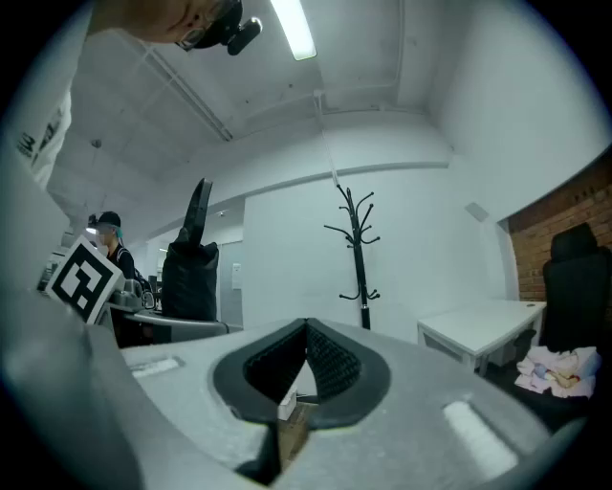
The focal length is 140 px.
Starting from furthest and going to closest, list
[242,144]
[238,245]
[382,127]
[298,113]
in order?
[238,245] > [242,144] > [298,113] > [382,127]

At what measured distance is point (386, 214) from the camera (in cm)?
123.9

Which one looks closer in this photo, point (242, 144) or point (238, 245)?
point (242, 144)

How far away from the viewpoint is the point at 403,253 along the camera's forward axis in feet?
3.646

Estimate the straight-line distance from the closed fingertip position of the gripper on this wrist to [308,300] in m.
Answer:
1.208

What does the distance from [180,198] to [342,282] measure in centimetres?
339.0

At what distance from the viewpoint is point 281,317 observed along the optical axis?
1.260 metres

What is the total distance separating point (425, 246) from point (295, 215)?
1272 mm

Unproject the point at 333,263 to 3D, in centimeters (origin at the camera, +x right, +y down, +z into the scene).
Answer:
(23.4, 17.7, 125.1)

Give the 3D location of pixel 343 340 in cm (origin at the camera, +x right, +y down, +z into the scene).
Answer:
(2.0, 5.3, 6.9)

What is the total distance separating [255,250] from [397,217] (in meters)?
1.471

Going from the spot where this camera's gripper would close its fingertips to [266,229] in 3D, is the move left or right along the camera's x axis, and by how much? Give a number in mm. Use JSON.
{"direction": "left", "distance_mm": 440}

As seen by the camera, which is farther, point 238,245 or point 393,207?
point 238,245

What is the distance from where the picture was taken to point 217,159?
2.263 meters

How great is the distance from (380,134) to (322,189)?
1.086m

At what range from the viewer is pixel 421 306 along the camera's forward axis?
94.8 cm

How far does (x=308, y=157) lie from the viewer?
1.631 m

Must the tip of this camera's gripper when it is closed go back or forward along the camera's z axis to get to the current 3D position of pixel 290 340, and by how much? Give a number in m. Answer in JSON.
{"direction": "back", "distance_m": 0.027}

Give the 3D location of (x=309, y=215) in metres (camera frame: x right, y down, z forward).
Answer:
(0.027, -0.282, 1.450)

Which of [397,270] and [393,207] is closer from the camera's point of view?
[397,270]

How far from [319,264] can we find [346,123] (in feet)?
6.287

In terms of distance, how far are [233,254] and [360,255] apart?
8.643ft

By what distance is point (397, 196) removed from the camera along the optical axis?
1.255 meters

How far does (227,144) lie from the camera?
2299 millimetres

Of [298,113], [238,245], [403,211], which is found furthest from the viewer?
[238,245]

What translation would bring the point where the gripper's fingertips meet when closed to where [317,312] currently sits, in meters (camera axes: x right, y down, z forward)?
(0.104, 0.541, 1.068)

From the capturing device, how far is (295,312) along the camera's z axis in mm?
1231
